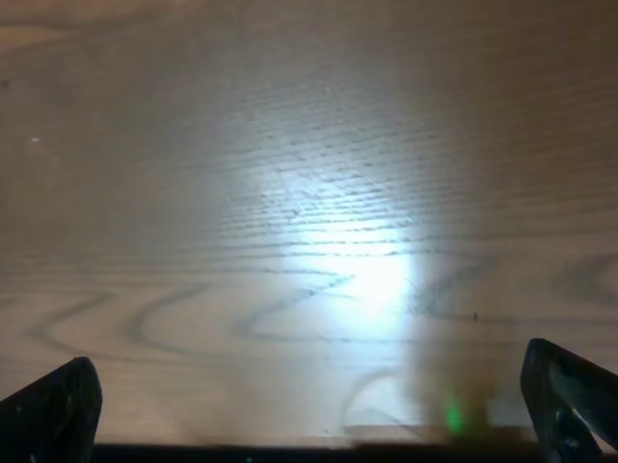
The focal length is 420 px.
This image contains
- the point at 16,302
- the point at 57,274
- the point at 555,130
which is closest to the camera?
the point at 555,130

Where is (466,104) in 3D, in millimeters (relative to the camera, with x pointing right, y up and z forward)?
(82, 66, 218)

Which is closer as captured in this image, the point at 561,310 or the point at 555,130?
the point at 555,130

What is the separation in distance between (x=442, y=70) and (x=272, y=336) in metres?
0.221

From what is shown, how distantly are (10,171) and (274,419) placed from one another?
292 millimetres

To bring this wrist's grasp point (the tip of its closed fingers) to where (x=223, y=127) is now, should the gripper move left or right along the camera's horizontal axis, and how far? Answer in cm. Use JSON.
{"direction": "left", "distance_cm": 4.8}

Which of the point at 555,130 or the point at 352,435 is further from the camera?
the point at 352,435

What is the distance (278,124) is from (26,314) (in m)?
0.288

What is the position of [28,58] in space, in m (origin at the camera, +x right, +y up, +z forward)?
(-0.163, 0.101, 0.237)

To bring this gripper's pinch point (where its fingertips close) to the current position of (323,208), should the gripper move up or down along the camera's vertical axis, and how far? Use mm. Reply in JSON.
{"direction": "up", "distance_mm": 48}

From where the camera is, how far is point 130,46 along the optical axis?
22.6 cm

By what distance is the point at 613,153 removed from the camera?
221 mm

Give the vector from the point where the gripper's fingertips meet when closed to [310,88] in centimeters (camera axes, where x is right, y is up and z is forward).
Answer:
(0.3, 11.2, 13.0)

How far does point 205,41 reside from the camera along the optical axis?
0.219 meters

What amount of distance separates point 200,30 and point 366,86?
0.302 ft

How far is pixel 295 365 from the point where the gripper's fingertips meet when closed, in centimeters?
25.5

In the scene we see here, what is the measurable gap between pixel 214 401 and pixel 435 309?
0.220 m

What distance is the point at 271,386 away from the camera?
0.356m

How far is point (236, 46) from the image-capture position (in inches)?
8.61

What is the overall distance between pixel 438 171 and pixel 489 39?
7.1 centimetres

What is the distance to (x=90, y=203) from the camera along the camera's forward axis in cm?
28.3

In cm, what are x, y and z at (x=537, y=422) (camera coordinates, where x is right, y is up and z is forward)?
(4.4, -3.7, 8.1)

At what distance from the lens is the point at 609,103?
208mm

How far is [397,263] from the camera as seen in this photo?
274 millimetres

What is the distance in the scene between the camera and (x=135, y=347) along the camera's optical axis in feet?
1.165

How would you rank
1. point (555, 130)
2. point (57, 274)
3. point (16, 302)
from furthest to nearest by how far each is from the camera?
point (16, 302) → point (57, 274) → point (555, 130)

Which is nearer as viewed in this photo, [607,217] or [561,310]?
[607,217]
